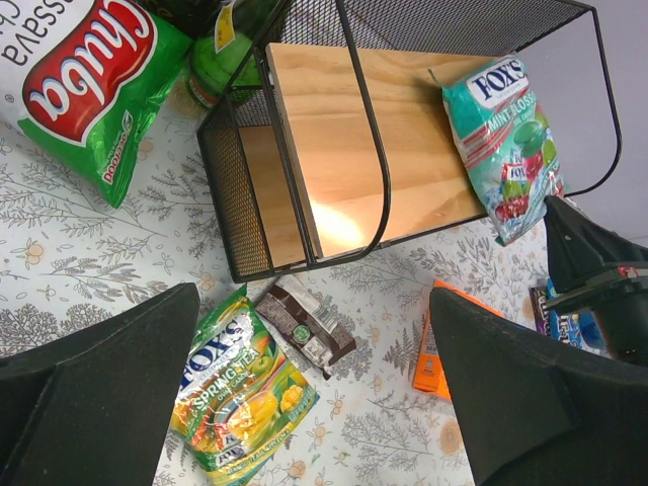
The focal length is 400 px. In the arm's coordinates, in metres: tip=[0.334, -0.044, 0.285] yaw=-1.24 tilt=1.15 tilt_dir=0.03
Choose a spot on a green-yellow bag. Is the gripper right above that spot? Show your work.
Green-yellow bag: pixel (243, 390)
Where the gripper would land: (160, 308)
Gap right in the picture ≈ 0.074 m
Gap up in the picture ≈ -0.075 m
Picture right, in the arm's axes = (cos(yaw), sin(yaw)) = (cos(-1.24), sin(-1.24)) = (0.325, -0.946)
Picture up, in the arm's axes = (-sin(yaw), cos(yaw)) = (0.946, 0.325)
Move = gap right · picture right + gap up · picture up = 0.074 · (0.325, -0.946) + (-0.075) · (0.946, 0.325) = (-0.047, -0.094) m
Target = tip + move = (0.334, -0.044) + (-0.047, -0.094) = (0.287, -0.138) m
Length of the move = √((-0.047)² + (-0.094)²) = 0.105 m
Lined up (within 0.02 m)? 0.105 ≥ 0.02, so no
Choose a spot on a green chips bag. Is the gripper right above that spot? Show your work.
Green chips bag: pixel (91, 91)
Where the gripper would land: (160, 308)
Gap right in the picture ≈ -0.077 m
Gap up in the picture ≈ 0.155 m
Picture right, in the arm's axes = (cos(yaw), sin(yaw)) = (cos(-1.24), sin(-1.24)) = (0.325, -0.946)
Picture up, in the arm's axes = (-sin(yaw), cos(yaw)) = (0.946, 0.325)
Move = gap right · picture right + gap up · picture up = -0.077 · (0.325, -0.946) + 0.155 · (0.946, 0.325) = (0.122, 0.123) m
Target = tip + move = (0.334, -0.044) + (0.122, 0.123) = (0.456, 0.079) m
Length of the move = √(0.122² + 0.123²) = 0.173 m
Lined up (within 0.02 m)? 0.173 ≥ 0.02, so no
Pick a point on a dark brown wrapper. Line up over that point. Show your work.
Dark brown wrapper: pixel (306, 324)
Where the gripper would land: (160, 308)
Gap right in the picture ≈ 0.146 m
Gap up in the picture ≈ -0.014 m
Picture right, in the arm's axes = (cos(yaw), sin(yaw)) = (cos(-1.24), sin(-1.24)) = (0.325, -0.946)
Picture up, in the arm's axes = (-sin(yaw), cos(yaw)) = (0.946, 0.325)
Move = gap right · picture right + gap up · picture up = 0.146 · (0.325, -0.946) + (-0.014) · (0.946, 0.325) = (0.034, -0.143) m
Target = tip + move = (0.334, -0.044) + (0.034, -0.143) = (0.368, -0.187) m
Length of the move = √(0.034² + (-0.143)²) = 0.147 m
Already lined up (within 0.02 m)? 0.147 ≥ 0.02, so no
